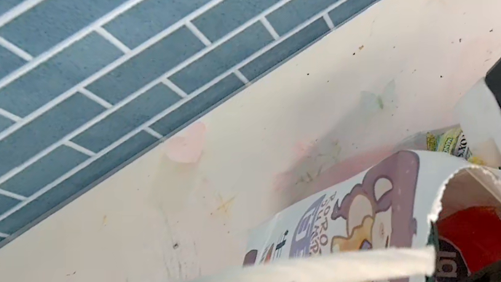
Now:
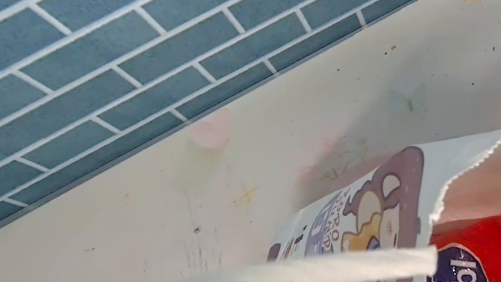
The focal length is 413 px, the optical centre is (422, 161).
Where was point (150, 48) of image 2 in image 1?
[116, 67]
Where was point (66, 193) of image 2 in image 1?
[45, 220]
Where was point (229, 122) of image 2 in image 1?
[203, 136]
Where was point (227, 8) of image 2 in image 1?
[189, 21]
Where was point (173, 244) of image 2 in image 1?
[153, 261]
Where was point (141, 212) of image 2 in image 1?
[120, 232]
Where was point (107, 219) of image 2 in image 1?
[87, 242]
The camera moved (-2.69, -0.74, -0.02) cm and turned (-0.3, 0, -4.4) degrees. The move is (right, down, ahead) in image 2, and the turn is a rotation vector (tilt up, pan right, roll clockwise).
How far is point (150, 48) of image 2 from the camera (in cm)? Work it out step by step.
In image 1: (116, 67)
Lens distortion: small, but non-square pixels can throw off triangulation
Depth ~ 42.4 cm
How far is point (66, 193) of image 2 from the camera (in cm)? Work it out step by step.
In image 1: (45, 220)
Lens distortion: small, but non-square pixels can throw off triangulation
Depth ~ 49.5 cm
